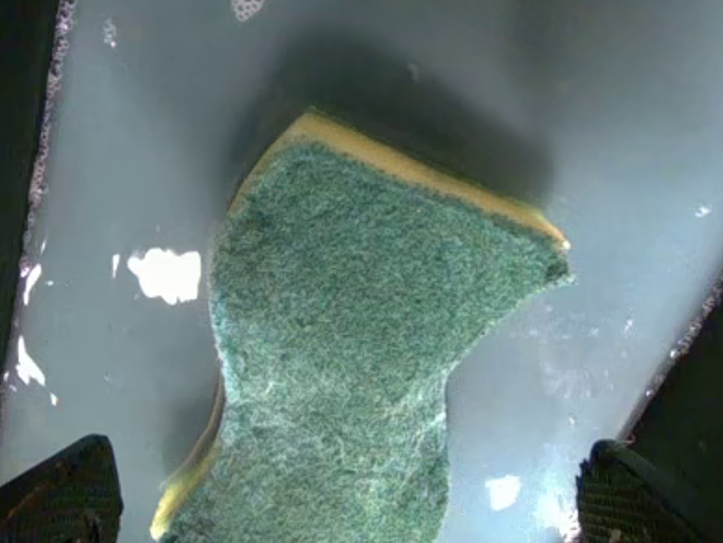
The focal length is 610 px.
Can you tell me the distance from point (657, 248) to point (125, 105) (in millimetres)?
136

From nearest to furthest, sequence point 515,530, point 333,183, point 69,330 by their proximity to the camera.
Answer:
point 333,183, point 69,330, point 515,530

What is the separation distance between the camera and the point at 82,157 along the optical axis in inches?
5.50

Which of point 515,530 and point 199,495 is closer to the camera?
point 199,495

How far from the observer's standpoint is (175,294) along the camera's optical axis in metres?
0.155

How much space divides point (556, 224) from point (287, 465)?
0.088 m

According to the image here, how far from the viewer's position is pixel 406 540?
147mm

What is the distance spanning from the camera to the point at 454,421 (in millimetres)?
175

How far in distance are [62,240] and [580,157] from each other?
12.9cm

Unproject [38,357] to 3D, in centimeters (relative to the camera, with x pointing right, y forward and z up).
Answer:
(-8.7, 16.0, -2.3)

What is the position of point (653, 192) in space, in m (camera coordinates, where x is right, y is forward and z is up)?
(0.073, 0.151, 0.020)

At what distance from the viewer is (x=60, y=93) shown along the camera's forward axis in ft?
0.439

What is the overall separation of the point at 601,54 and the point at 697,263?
6.2 cm

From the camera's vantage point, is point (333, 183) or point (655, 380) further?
point (655, 380)

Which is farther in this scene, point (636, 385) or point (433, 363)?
point (636, 385)

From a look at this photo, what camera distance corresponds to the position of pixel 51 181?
5.57 inches

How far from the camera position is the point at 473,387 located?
17.1 cm

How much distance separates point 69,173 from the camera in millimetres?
141

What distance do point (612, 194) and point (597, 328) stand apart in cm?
3.8

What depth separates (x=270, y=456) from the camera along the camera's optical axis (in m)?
0.134

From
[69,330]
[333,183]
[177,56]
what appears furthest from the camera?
[69,330]

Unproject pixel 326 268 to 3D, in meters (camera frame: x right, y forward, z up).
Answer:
(-0.007, 0.116, 0.001)

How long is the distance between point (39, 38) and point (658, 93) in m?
0.139
